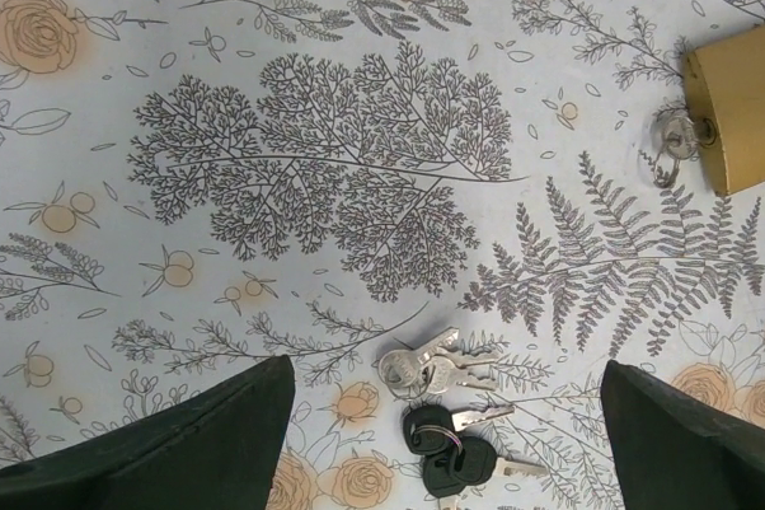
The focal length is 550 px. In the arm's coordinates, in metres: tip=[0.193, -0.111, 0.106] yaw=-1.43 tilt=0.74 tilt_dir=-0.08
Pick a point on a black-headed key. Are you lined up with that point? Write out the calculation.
Black-headed key: at (478, 461)
Going straight down, the gripper lands at: (406, 315)
Gap right in the image ≈ 0.033 m
Gap up in the image ≈ -0.068 m
Image right, in the arm's axes = (cos(yaw), sin(yaw)) = (cos(-1.43), sin(-1.43)) = (0.140, -0.990)
Image up, in the arm's axes = (-sin(yaw), cos(yaw)) = (0.990, 0.140)
Move = gap right · image right + gap up · image up = 0.033 · (0.140, -0.990) + (-0.068) · (0.990, 0.140) = (-0.063, -0.042) m
Goal = tip + move = (0.193, -0.111) + (-0.063, -0.042) = (0.130, -0.153) m
Distance to move = √((-0.063)² + (-0.042)²) = 0.076 m
Lined up (within 0.02 m)? 0.076 ≥ 0.02, so no
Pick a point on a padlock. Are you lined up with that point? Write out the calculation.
Padlock: at (744, 75)
Going straight down, the gripper lands at: (406, 315)
Gap right in the image ≈ 0.147 m
Gap up in the image ≈ 0.106 m
Image right, in the arm's axes = (cos(yaw), sin(yaw)) = (cos(-1.43), sin(-1.43)) = (0.140, -0.990)
Image up, in the arm's axes = (-sin(yaw), cos(yaw)) = (0.990, 0.140)
Move = gap right · image right + gap up · image up = 0.147 · (0.140, -0.990) + 0.106 · (0.990, 0.140) = (0.126, -0.131) m
Goal = tip + move = (0.193, -0.111) + (0.126, -0.131) = (0.319, -0.242) m
Distance to move = √(0.126² + (-0.131)²) = 0.182 m
Lined up (within 0.02 m)? 0.182 ≥ 0.02, so no
